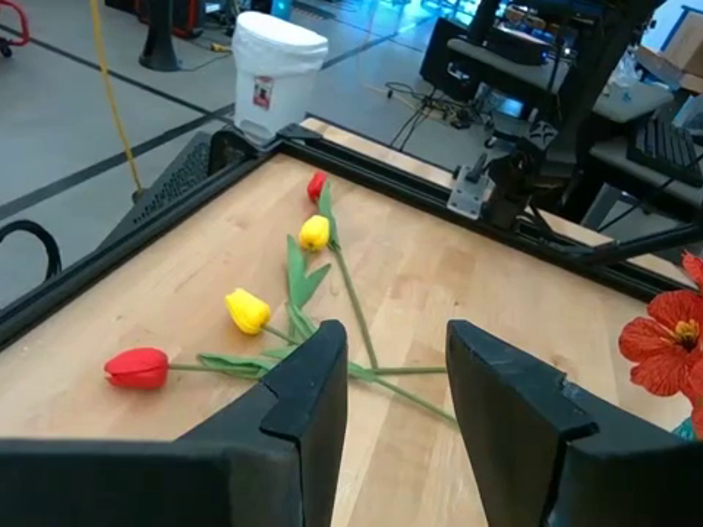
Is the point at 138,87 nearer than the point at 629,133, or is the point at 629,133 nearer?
the point at 629,133

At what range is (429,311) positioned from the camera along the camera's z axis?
0.556 meters

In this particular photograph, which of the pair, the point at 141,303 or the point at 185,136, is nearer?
the point at 141,303

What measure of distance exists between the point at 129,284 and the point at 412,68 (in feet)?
15.884

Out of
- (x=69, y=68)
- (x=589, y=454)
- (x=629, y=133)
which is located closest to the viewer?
(x=589, y=454)

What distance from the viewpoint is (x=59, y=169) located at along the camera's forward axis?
2075 mm

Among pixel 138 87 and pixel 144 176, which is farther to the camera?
pixel 138 87

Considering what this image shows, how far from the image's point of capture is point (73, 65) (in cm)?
295.9

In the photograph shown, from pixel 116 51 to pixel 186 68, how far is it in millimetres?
475

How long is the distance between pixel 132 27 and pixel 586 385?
4.350 m

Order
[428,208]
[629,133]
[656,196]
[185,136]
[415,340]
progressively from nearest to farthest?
[415,340] → [428,208] → [656,196] → [629,133] → [185,136]

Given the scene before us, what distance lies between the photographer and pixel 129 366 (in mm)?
363

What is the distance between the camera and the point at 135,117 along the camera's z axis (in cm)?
263.7

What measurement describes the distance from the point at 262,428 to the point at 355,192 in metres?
0.688

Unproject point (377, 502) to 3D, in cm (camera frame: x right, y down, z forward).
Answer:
(2.0, 18.2, 35.6)

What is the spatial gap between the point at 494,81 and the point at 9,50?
301.3 cm

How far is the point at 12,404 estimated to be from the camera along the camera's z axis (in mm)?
343

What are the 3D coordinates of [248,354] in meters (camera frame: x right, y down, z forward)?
(-0.095, 0.084, 0.436)

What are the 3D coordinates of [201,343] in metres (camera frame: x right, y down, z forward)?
(-0.137, 0.073, 0.432)

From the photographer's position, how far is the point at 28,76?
8.817 ft

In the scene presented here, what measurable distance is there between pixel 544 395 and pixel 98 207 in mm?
2159

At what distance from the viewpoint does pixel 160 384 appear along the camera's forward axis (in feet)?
1.240

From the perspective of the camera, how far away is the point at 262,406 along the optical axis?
2.69 inches
